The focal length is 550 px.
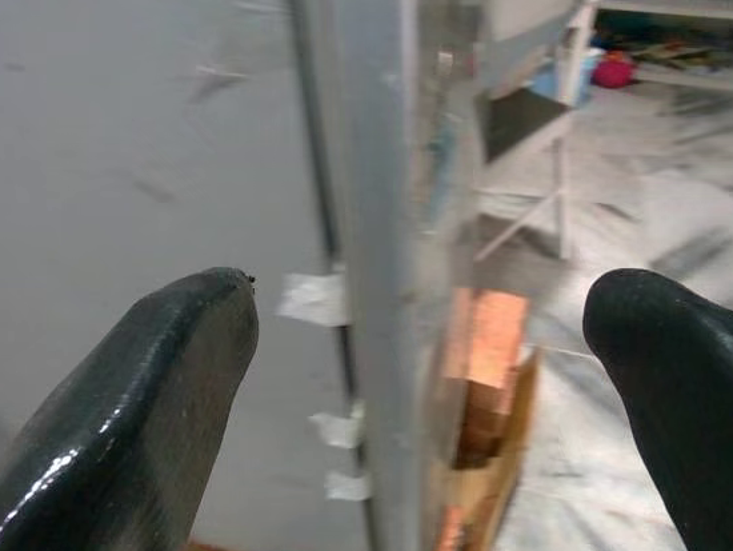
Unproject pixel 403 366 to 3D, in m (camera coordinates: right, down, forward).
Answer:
(0.021, 0.052, 0.310)

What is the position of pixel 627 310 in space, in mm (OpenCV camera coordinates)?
(44, 6, 90)

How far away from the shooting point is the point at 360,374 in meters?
0.323

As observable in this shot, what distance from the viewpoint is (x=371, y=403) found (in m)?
0.341

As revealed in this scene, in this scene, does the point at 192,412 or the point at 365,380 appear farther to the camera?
the point at 365,380

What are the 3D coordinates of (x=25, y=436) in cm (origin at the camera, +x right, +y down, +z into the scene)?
(-3.6, 1.7, 5.9)

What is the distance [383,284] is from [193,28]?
137mm

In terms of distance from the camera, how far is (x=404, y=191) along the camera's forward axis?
22.9cm

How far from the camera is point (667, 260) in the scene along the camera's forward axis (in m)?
1.279

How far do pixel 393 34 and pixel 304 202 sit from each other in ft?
0.282

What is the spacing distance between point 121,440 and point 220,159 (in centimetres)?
20.2

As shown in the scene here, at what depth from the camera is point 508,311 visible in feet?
2.959

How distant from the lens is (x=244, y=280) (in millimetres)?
100

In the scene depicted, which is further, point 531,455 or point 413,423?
point 531,455

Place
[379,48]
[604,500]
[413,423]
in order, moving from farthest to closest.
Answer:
1. [604,500]
2. [413,423]
3. [379,48]

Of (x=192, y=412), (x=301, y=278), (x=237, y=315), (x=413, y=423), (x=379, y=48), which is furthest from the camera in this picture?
(x=413, y=423)

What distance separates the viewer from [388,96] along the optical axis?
20.2 cm

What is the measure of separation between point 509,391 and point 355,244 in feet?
2.204

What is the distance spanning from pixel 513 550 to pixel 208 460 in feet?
2.799

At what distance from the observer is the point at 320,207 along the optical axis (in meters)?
0.246

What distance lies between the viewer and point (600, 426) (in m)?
0.950

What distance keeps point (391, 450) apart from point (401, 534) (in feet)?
0.443

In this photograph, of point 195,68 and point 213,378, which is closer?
point 213,378
